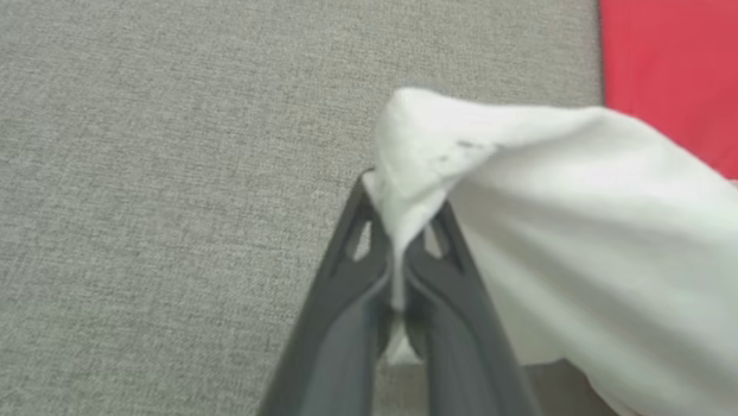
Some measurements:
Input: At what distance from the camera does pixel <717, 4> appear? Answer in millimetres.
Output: 323 millimetres.
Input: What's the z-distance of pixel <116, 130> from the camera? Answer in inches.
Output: 7.9 inches.
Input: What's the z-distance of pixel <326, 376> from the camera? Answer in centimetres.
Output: 6.6 centimetres.
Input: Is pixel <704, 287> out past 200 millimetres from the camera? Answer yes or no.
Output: No.
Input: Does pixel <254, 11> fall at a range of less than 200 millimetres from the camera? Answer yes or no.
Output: No.
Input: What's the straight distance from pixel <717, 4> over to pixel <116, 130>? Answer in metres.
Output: 0.328 metres.
